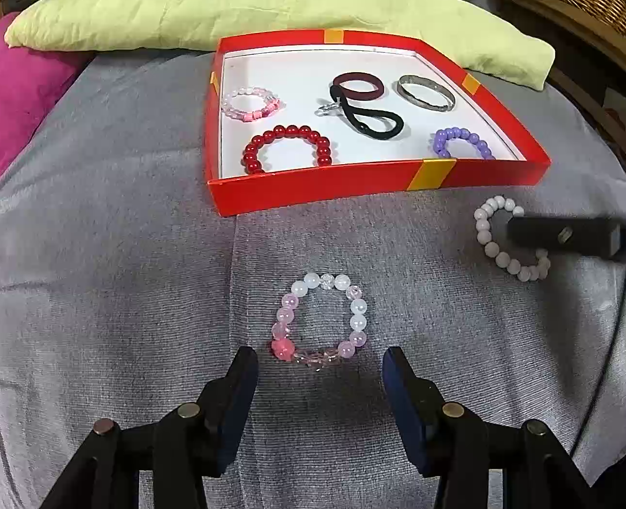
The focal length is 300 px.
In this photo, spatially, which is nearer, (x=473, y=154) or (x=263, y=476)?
(x=263, y=476)

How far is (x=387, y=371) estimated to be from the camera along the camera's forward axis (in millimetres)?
106

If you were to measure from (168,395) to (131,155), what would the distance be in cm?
18.9

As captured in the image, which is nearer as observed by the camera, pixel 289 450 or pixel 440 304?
pixel 289 450

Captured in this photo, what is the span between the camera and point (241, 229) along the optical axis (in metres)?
0.166

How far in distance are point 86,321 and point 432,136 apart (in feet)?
0.914

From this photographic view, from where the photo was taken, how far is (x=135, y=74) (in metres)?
0.281

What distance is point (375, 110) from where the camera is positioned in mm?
220

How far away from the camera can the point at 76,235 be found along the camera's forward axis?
0.160 m

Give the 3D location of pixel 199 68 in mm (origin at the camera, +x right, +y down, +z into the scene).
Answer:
(-133, -222, 282)

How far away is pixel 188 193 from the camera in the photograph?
18.0 cm

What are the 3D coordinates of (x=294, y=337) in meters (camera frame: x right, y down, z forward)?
(-0.009, 0.038, 0.134)

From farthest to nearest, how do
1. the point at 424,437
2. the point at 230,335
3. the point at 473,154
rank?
the point at 473,154, the point at 230,335, the point at 424,437

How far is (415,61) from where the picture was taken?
319 mm

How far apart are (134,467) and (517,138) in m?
0.340

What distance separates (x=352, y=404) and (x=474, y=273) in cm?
10.2

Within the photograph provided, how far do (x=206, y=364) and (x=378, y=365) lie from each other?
80 mm

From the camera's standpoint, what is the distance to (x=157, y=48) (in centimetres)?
28.4

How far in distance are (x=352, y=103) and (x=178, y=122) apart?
0.501 feet

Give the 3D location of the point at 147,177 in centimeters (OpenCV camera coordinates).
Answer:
(-12.0, -5.9, 18.8)

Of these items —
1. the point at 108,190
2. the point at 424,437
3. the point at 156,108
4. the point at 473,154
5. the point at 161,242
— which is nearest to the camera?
the point at 424,437

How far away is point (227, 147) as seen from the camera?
0.660 feet

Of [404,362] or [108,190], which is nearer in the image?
[404,362]
